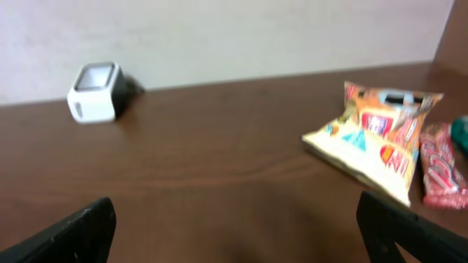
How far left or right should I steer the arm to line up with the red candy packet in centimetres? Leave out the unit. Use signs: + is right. 24.5
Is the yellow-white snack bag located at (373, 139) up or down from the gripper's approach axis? down
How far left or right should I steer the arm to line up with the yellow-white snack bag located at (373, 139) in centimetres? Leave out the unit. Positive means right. 17.6
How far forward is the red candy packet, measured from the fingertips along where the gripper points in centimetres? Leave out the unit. 15.7
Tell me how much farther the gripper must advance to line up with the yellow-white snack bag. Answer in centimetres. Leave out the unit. 19.3
